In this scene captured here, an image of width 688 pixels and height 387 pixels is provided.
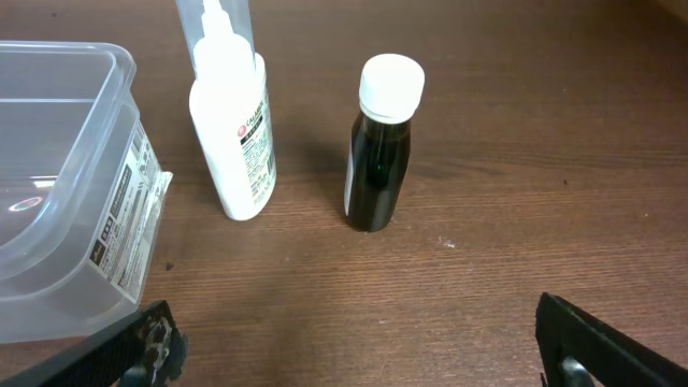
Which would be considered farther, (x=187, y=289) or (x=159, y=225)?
(x=159, y=225)

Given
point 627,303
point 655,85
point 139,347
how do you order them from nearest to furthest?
1. point 139,347
2. point 627,303
3. point 655,85

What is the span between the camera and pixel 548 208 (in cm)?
26.3

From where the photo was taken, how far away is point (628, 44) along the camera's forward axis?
42.1cm

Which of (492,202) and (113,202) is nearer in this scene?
(113,202)

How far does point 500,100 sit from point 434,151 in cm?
10.6

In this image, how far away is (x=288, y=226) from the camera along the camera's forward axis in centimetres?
23.9

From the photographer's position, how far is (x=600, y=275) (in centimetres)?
23.1

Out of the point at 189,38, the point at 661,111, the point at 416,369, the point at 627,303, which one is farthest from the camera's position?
the point at 661,111

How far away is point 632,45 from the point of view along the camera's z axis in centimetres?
42.0

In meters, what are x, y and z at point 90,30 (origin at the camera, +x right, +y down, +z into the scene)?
(-0.269, -0.174, 0.371)

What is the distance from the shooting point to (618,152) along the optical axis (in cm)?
30.5

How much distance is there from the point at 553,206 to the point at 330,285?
18.1 centimetres

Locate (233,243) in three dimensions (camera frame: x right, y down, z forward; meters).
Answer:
(-0.070, 0.034, 0.229)

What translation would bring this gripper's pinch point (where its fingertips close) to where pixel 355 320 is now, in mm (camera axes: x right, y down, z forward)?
(9, 40, 108)

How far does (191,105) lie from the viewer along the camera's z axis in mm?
170

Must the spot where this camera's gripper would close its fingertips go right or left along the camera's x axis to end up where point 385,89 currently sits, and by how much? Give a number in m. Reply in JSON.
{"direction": "right", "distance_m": 0.021}

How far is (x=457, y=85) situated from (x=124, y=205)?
1.009 ft

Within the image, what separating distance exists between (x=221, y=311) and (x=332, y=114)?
0.19 metres

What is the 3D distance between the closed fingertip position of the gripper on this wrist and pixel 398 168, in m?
0.12

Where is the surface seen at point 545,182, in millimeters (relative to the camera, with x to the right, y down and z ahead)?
(164, -8, 278)

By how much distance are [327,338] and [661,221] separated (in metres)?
0.26

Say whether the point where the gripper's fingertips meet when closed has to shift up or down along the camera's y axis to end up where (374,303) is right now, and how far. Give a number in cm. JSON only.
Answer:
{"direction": "down", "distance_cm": 3.2}

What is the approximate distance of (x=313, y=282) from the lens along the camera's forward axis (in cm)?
21.6

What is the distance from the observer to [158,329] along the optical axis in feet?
0.27

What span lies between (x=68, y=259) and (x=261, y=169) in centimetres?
10.4

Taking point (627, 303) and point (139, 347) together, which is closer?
point (139, 347)
